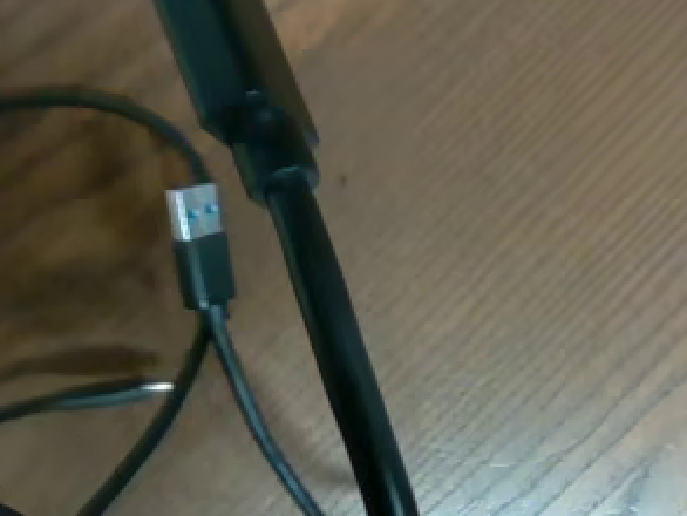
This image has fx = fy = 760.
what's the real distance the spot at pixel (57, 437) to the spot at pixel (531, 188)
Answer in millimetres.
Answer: 174 mm
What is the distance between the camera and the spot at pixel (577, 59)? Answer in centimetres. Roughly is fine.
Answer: 27 cm
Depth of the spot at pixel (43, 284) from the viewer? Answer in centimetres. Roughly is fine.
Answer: 25 cm
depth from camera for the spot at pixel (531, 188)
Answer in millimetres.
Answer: 262 mm
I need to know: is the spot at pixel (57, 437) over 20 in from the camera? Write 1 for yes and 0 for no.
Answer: 0
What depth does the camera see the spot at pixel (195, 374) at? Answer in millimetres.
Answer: 247 mm
